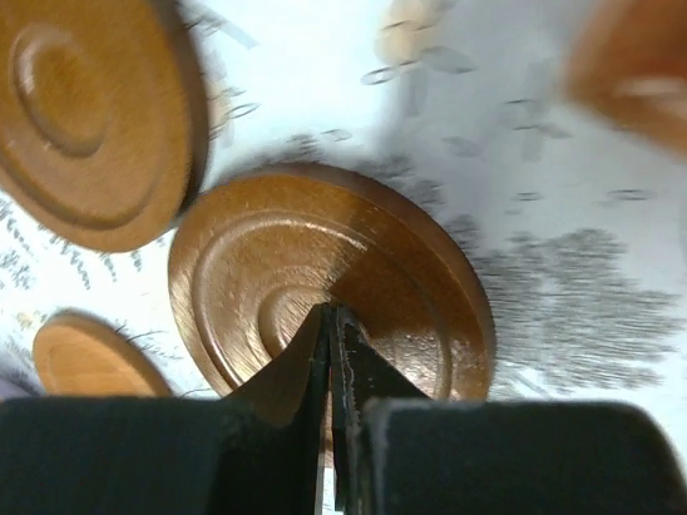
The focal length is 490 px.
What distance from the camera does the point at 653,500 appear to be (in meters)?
0.030

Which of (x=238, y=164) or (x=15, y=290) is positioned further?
(x=15, y=290)

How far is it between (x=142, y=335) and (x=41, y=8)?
0.126 meters

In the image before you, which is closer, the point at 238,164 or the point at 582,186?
the point at 582,186

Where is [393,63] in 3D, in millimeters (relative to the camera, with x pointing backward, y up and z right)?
(-114, 46, 12)

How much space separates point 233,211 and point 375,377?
7.2cm

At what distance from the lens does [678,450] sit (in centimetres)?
13.0

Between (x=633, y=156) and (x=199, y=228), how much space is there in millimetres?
114

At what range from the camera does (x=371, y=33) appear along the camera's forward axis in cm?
11.3

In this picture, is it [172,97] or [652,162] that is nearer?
[652,162]

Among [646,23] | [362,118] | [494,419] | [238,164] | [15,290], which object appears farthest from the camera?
[15,290]

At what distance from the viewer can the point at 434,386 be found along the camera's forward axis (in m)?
0.140

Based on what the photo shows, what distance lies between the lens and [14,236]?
0.214 m

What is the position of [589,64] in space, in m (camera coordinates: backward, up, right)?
(-0.098, 0.039, 0.050)

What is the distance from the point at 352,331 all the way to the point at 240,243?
4.8cm

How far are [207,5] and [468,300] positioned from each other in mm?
102

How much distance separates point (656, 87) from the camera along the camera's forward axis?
94 mm

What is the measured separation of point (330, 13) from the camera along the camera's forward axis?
115 mm

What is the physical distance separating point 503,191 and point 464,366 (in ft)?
0.158

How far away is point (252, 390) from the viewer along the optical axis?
3.20 inches

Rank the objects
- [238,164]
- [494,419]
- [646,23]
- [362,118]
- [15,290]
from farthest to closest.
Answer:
[15,290] > [238,164] > [362,118] > [646,23] > [494,419]

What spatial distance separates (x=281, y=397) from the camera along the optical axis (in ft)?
0.251

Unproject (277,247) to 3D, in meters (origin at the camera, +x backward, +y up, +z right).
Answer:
(-0.139, 0.003, -0.019)
